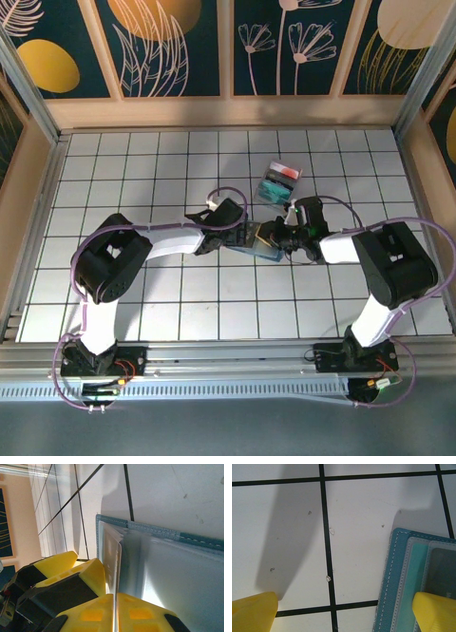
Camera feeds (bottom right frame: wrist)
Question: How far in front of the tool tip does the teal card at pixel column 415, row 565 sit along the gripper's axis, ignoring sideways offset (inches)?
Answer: 0.7 inches forward.

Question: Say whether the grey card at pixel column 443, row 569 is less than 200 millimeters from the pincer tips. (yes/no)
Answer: yes

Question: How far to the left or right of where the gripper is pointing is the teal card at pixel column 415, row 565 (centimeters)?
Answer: Should be 5.3 centimeters to the right.

